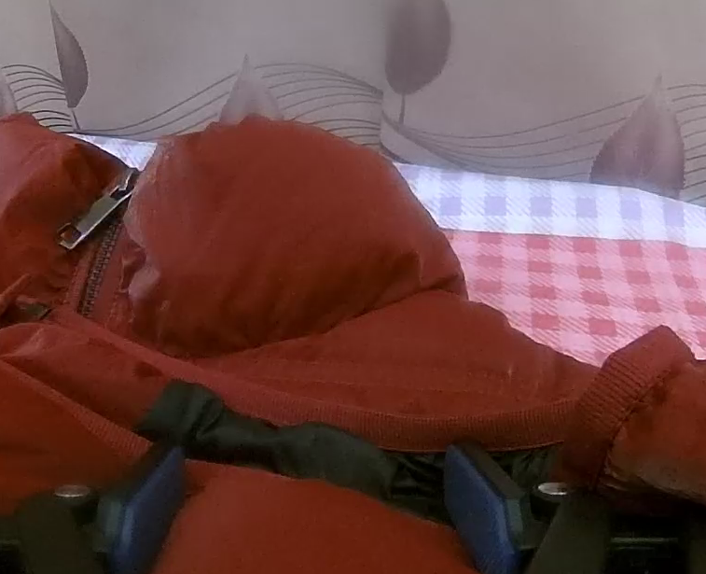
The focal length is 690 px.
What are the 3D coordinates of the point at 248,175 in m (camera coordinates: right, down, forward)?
(-0.031, -0.033, 0.204)

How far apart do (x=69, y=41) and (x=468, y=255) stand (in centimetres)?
31.1

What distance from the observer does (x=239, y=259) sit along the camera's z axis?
0.195m

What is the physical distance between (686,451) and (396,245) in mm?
136

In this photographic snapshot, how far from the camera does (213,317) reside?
0.193m

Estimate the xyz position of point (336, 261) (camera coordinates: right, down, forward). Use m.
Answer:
(-0.005, -0.007, 0.199)

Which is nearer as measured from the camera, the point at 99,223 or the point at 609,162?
the point at 99,223

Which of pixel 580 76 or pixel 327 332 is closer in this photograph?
pixel 327 332

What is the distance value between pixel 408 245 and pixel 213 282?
0.194 ft

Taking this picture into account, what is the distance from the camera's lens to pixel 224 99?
451 mm

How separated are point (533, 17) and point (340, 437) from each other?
0.967ft

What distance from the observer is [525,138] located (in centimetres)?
38.8

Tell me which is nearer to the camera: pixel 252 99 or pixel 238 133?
pixel 238 133

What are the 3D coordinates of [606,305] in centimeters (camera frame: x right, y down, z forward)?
(11.6, 0.8, 30.8)

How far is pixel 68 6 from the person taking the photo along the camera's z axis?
421mm

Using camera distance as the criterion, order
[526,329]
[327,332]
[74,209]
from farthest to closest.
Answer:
[526,329] > [74,209] > [327,332]

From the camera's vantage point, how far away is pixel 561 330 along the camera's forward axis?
0.292 m

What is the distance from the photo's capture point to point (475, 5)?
1.158 feet

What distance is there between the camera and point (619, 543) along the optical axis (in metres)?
0.077

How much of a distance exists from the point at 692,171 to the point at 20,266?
0.349 metres

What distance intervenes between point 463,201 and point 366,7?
12.4 centimetres

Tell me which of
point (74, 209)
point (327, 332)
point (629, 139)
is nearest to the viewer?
point (327, 332)

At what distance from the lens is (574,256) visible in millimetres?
345
